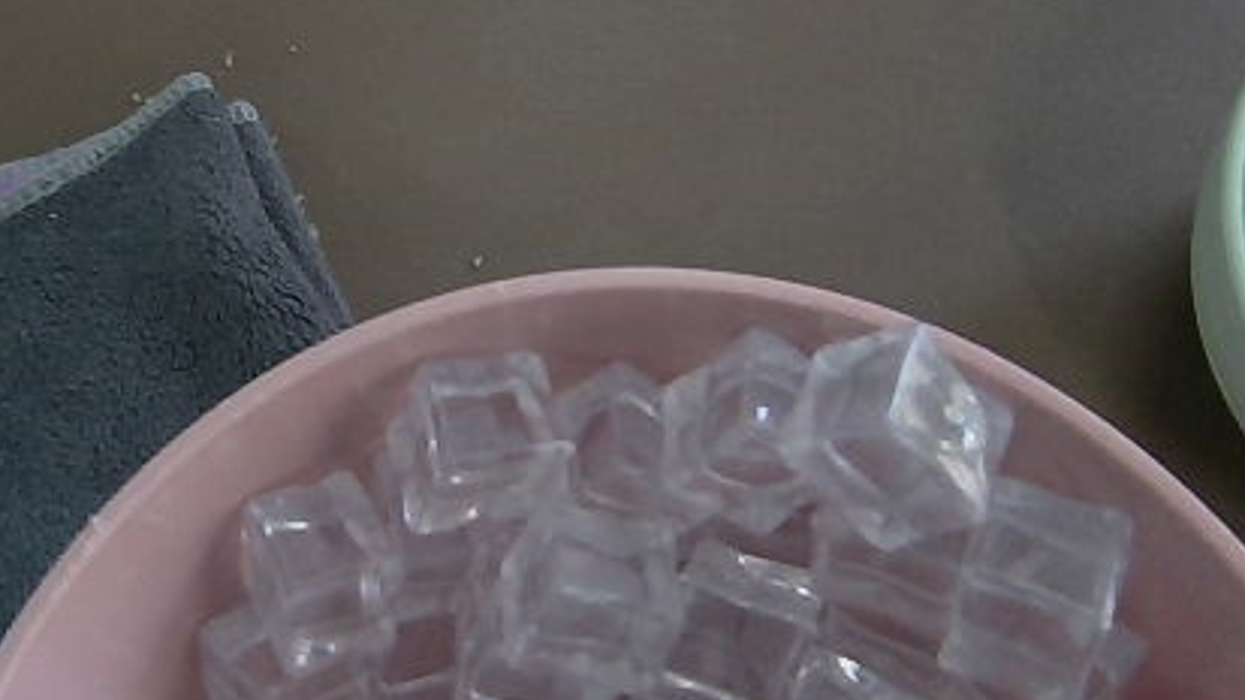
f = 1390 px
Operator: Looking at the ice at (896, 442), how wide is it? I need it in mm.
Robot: 34
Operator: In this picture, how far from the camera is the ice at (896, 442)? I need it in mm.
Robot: 207
